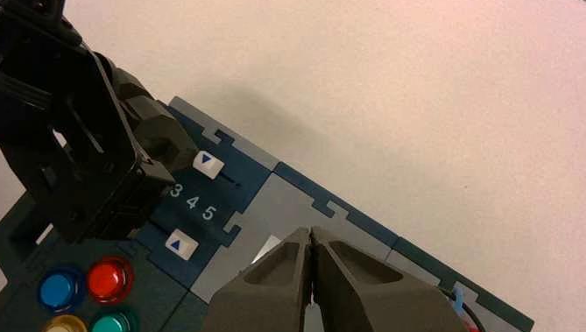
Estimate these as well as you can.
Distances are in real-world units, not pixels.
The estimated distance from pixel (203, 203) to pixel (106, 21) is 28.5 centimetres.
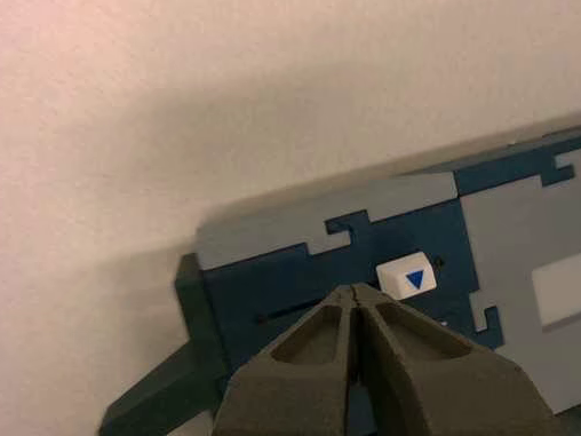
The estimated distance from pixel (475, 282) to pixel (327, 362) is 11.7 centimetres.
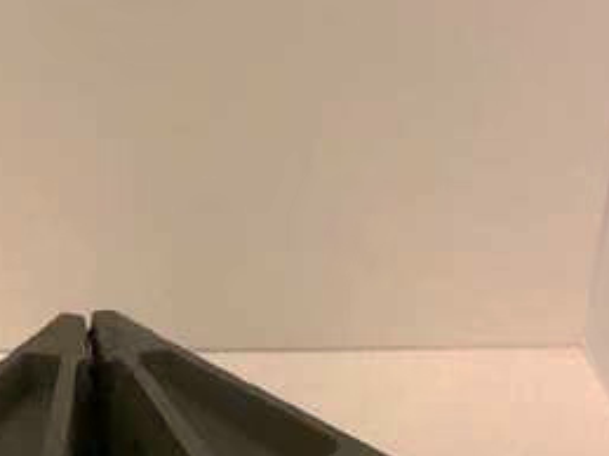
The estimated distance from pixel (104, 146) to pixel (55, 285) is 10.8 centimetres.
